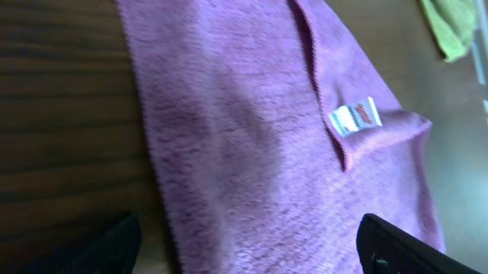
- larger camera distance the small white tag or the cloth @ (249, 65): The small white tag.
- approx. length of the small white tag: 3cm.
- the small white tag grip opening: 2cm.
